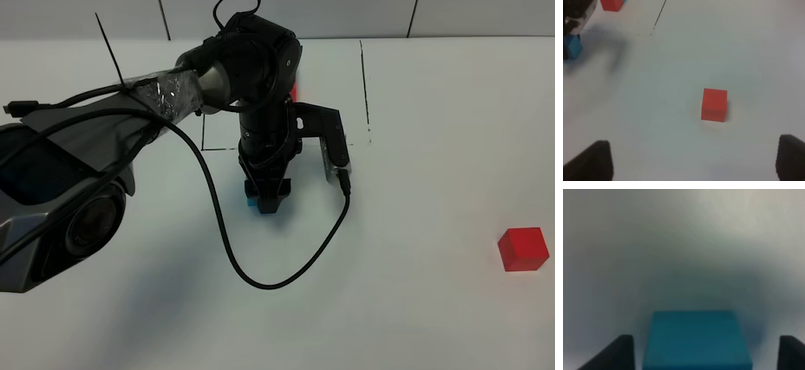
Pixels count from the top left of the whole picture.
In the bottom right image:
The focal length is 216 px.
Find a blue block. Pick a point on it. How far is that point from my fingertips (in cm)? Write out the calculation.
Where the fingertips would meet: at (707, 341), depth ~ 11.7 cm
Blue block: at (696, 346), depth ~ 9.9 cm
Ahead = object depth - fingertip depth = 9.9 - 11.7 = -1.8 cm
Right of the fingertips ~ -0.6 cm
Down from the fingertips ~ -0.4 cm
Total distance = sqrt(ahead**2 + right**2 + down**2) = sqrt((-1.8)**2 + (-0.6)**2 + (-0.4)**2) = 1.9 cm
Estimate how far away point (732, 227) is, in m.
0.101
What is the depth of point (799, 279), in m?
0.115
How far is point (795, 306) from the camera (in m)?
0.121
